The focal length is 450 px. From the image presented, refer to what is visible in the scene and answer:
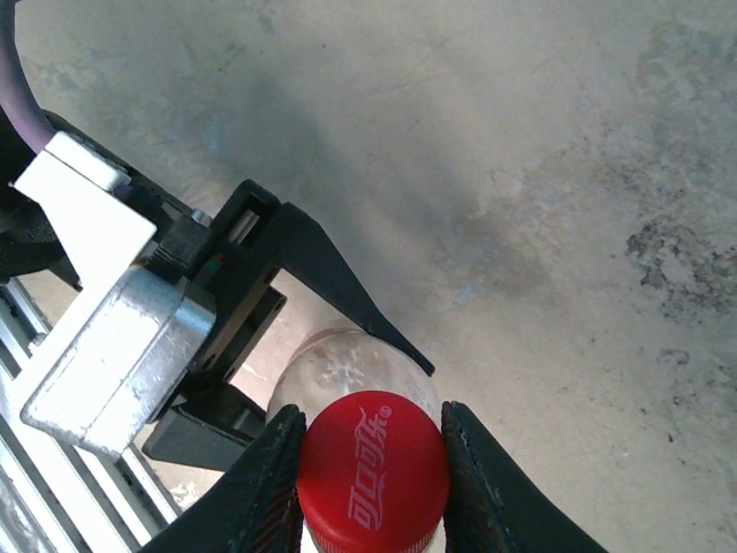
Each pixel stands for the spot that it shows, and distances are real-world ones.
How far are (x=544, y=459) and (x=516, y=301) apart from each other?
4.54 inches

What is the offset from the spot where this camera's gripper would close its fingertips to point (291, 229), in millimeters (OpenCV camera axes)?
(-27, -48, 58)

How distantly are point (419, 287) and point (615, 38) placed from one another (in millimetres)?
253

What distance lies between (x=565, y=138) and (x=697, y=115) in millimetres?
106

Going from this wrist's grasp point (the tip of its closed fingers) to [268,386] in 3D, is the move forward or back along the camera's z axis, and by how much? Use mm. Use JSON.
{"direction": "forward", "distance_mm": 232}

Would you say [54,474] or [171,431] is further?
[54,474]

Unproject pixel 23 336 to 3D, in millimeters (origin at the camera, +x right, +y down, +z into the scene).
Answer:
(-260, 47, 336)

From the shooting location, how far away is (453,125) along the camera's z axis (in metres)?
0.35

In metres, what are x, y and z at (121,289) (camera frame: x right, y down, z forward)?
(-0.053, 0.003, 0.096)

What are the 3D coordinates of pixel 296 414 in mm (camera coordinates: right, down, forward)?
(-14, 27, 86)

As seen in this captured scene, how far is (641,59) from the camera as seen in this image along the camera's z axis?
1.157 feet

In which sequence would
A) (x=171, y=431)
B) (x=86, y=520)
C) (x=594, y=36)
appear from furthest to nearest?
(x=594, y=36)
(x=86, y=520)
(x=171, y=431)

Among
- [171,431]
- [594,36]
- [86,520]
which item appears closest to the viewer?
[171,431]

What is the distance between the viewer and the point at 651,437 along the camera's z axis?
0.33m

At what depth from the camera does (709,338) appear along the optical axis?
33.2cm

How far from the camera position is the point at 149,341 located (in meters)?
0.10

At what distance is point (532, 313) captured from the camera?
334mm

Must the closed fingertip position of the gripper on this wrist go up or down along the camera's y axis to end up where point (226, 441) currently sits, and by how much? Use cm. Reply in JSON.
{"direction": "down", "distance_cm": 3.0}

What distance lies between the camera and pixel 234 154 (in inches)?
13.61

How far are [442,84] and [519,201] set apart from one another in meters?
0.11

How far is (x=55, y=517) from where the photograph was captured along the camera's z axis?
32.2cm

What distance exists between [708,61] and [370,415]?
1.385 feet

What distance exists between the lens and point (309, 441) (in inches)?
3.51

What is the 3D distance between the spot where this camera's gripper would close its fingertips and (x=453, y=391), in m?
0.25

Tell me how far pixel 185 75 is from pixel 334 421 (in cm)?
34.8

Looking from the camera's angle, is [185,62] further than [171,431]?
Yes
